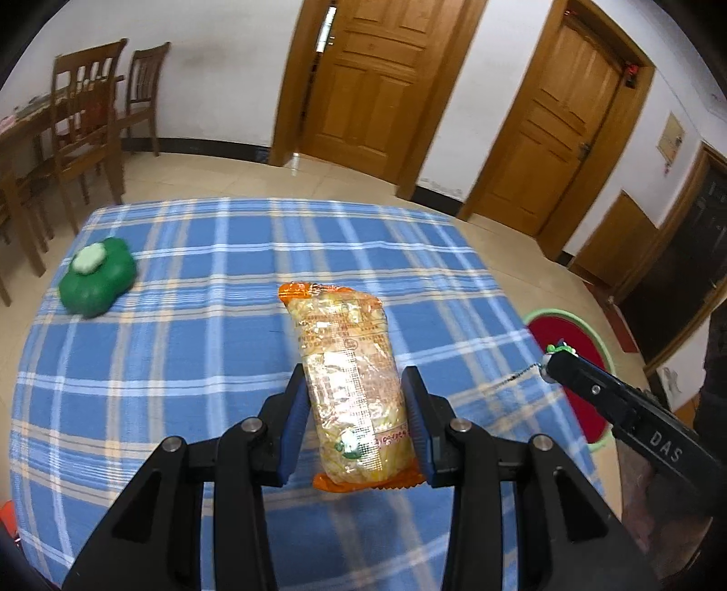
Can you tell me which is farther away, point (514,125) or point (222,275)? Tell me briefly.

Point (514,125), I'd say.

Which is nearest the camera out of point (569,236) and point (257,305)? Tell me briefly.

That's point (257,305).

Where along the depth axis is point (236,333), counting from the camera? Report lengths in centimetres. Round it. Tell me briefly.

Approximately 21 centimetres.

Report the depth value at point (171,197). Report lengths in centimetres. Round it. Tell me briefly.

121 centimetres.

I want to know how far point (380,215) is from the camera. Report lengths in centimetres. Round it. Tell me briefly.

It's 39 centimetres away.

